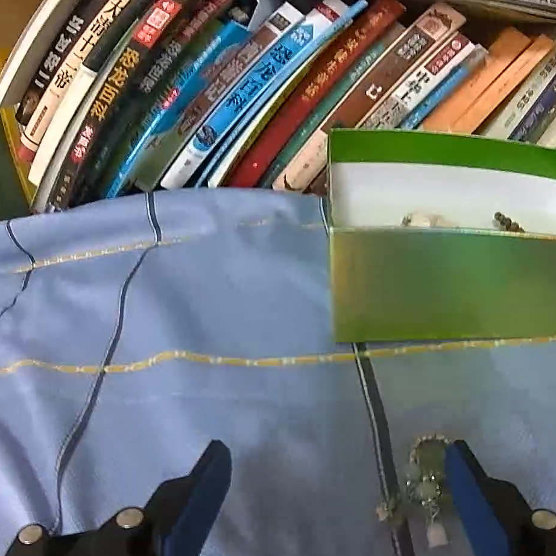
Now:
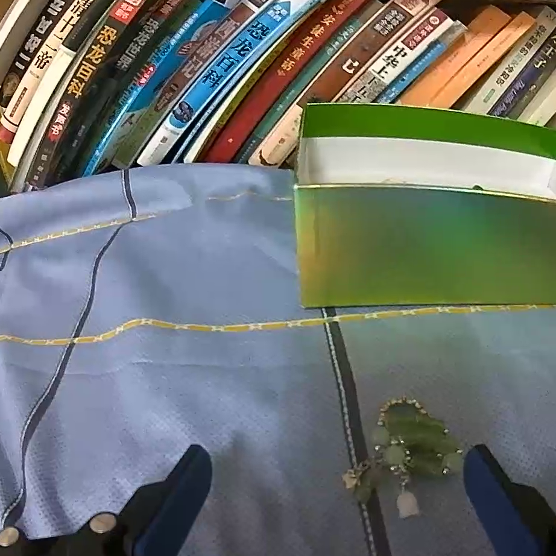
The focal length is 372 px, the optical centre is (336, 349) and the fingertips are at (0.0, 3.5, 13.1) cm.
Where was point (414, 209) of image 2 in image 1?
[446, 251]
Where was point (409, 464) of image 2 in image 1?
[439, 498]
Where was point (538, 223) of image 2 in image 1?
out of view
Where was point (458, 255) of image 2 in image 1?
[485, 293]
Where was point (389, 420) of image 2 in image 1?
[420, 456]
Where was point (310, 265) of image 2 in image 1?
[342, 303]
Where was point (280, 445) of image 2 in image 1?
[315, 478]
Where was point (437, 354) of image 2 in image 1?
[464, 391]
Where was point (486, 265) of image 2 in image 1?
[511, 301]
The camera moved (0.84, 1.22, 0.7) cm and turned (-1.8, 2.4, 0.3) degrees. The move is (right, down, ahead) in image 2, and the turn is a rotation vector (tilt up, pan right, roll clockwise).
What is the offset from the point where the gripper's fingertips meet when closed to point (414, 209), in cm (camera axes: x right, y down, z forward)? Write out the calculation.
Match in image 1: (446, 251)
Lens distortion: too large to triangulate
Depth ≈ 15.8 cm
Right of the camera ≈ 3.6 cm
Down from the camera ≈ -6.3 cm
From the fingertips = (right, down, depth) - fingertips = (3.6, -6.3, 15.8) - (0.0, 3.5, 13.1) = (3.6, -9.8, 2.7) cm
Would closing now pinch that exact spot? no
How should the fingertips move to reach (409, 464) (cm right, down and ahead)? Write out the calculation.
Match in image 1: (439, 498)
Lens distortion: too large to triangulate
Depth ≈ 13.7 cm
Right of the camera ≈ 2.8 cm
Down from the camera ≈ 4.5 cm
From the fingertips = (right, down, depth) - fingertips = (2.8, 4.5, 13.7) - (0.0, 3.5, 13.1) = (2.8, 1.0, 0.6) cm
Would closing now pinch that exact spot? maybe
